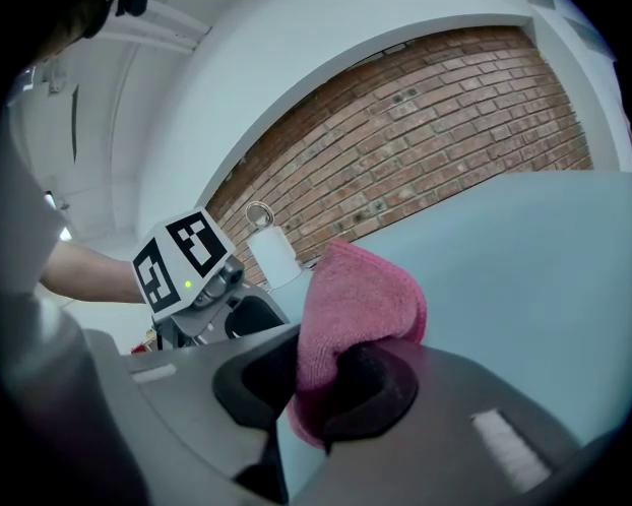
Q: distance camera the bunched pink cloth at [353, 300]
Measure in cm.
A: 9.0 cm
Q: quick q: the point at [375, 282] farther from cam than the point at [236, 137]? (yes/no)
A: no
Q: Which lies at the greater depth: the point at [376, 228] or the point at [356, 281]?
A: the point at [376, 228]
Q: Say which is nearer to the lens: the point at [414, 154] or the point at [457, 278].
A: the point at [457, 278]
